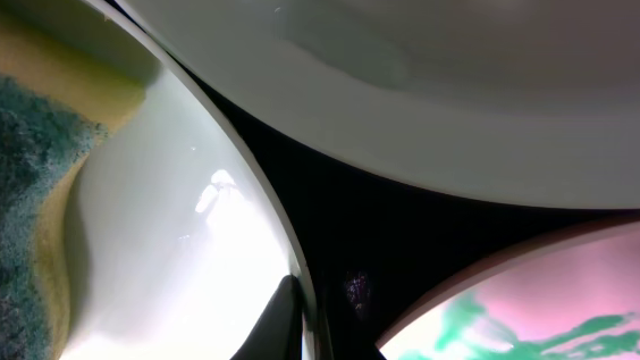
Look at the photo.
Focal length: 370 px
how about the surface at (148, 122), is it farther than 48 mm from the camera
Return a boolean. True
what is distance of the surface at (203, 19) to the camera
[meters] About 0.066 m
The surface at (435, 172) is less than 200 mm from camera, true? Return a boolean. True
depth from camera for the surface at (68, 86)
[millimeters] About 84 mm
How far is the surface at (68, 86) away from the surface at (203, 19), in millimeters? About 43 mm
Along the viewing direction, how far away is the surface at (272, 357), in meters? About 0.065 m
